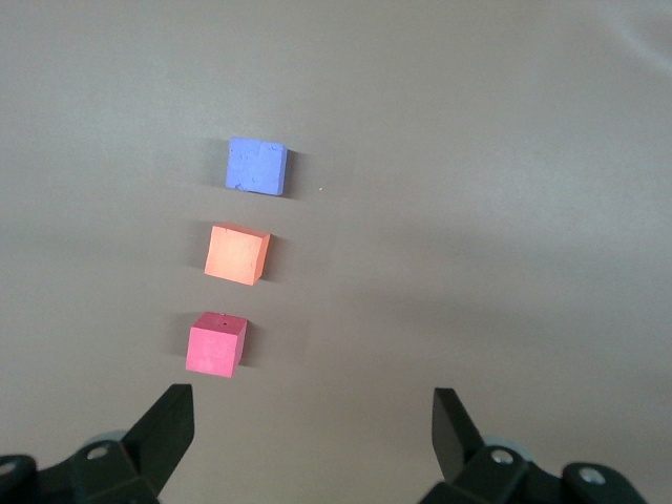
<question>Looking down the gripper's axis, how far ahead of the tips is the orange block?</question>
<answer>33.4 centimetres in the pointing direction.</answer>
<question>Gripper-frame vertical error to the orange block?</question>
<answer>About 3.5 centimetres up.</answer>
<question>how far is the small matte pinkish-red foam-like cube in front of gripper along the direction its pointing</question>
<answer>Something like 34.1 centimetres.</answer>
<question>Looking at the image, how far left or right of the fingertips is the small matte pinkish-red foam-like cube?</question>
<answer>Roughly 14.3 centimetres to the left for the small matte pinkish-red foam-like cube.</answer>
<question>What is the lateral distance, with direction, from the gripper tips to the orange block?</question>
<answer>11.5 centimetres to the left, more or less.</answer>
